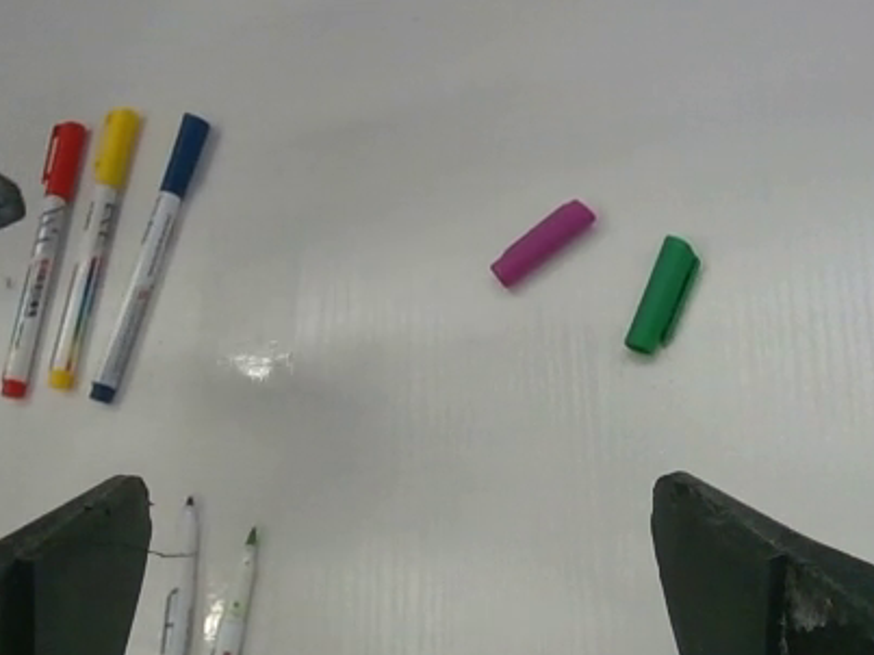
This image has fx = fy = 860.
Q: With the least rotation, the arm should get the red cap near [70, 133] off the edge of the image. Should the camera yaw left or right?
A: right
Q: In standard image coordinates, is the x value of the yellow cap near [122, 122] less than half the image width?
A: yes
Q: In the camera's image, would moving the magenta cap near [571, 217] straight to the left head it toward the yellow cap near [122, 122]?
A: yes
Q: If a banner gradually covered the image from the top down, which of the green cap near [677, 263] or the red cap near [70, 133] would be hidden first?
A: the red cap
Q: If the blue cap near [196, 131] tows the green cap near [677, 263] behind it, which way is the pair heading in the image, right or left?
A: left
Q: Would turning the camera right swing it toward or away from the red cap near [70, 133]?
A: away from
